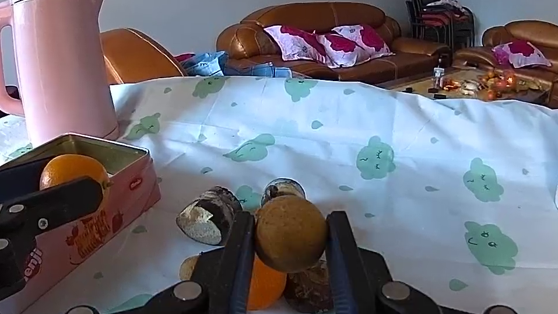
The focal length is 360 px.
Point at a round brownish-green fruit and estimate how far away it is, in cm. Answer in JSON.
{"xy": [290, 223], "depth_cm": 10.9}
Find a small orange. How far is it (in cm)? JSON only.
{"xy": [268, 284], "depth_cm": 19.0}
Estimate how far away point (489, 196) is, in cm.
31.0
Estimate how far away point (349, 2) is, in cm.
365.0
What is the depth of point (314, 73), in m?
2.27
